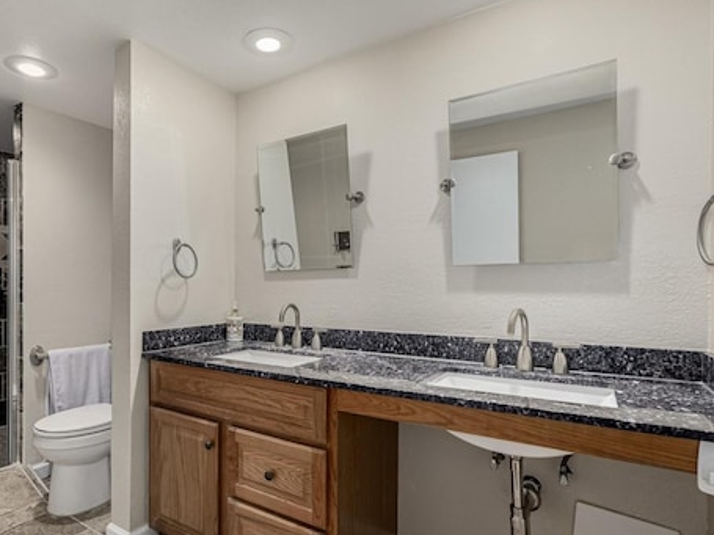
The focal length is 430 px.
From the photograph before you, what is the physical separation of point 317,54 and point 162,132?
2.77 ft

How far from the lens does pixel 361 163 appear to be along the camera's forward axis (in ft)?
6.90

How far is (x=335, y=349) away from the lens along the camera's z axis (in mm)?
2117

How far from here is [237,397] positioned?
163 cm

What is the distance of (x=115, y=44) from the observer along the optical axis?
1.93 m

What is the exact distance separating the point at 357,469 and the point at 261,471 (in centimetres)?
36

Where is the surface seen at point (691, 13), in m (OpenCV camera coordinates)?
(1.05, -0.81, 1.57)

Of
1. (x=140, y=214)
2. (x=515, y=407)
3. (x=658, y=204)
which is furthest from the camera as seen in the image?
(x=140, y=214)

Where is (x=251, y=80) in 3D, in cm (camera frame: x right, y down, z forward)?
(-59, -101, 234)

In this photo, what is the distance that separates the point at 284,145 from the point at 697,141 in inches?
65.3

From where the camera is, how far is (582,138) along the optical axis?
1681 mm

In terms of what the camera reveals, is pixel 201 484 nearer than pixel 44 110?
Yes

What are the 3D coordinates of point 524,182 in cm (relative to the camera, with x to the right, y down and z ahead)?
(63, -32, 178)

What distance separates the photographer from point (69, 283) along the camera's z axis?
2690mm

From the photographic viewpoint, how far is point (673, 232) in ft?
5.14

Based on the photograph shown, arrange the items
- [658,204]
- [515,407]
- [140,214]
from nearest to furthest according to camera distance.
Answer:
1. [515,407]
2. [658,204]
3. [140,214]

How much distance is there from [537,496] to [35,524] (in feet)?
7.53

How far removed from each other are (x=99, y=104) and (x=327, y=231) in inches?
67.9

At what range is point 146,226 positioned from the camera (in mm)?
1929

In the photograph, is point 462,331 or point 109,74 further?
point 109,74

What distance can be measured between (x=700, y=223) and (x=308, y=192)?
153 cm

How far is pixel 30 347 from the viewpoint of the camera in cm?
242
